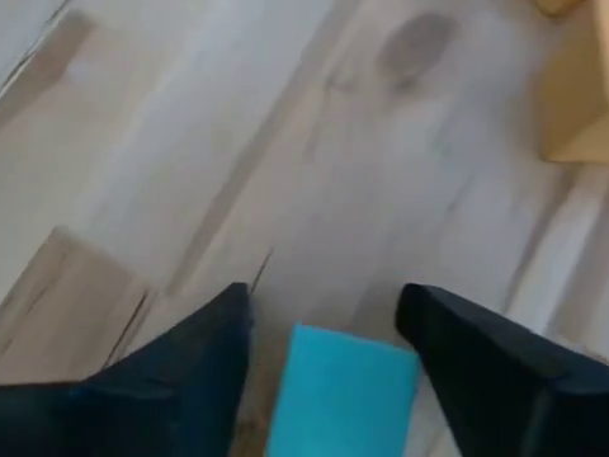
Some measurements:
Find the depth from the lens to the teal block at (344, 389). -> Depth: 3.1 in.
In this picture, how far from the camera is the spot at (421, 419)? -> 3.2 in from the camera.
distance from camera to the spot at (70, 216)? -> 3.8 in, roughly.
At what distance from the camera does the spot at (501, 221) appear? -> I'd estimate 3.2 in.
